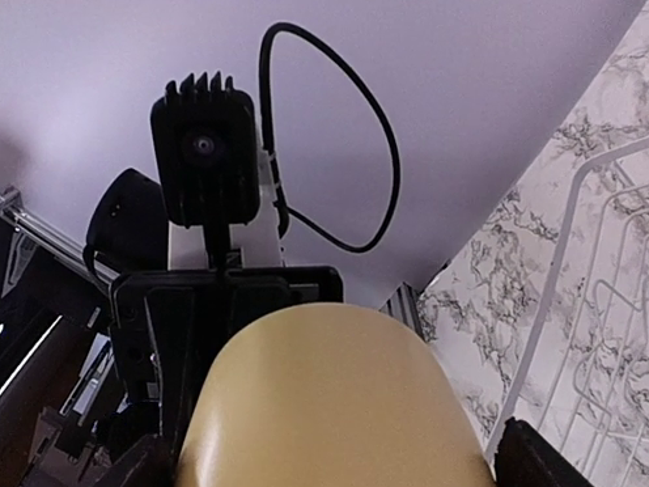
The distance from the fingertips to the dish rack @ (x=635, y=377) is 12.6 inches.
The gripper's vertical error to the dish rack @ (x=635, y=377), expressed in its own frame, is 5.6 inches down.
